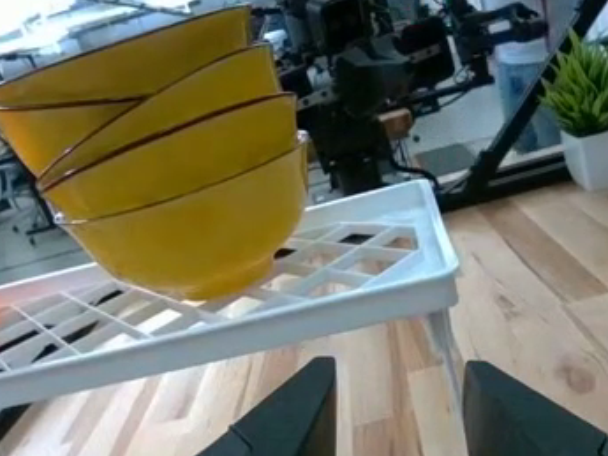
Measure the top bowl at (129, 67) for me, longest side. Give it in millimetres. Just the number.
92
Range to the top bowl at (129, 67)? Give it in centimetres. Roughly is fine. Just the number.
20
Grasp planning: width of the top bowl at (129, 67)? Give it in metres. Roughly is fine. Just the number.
0.02
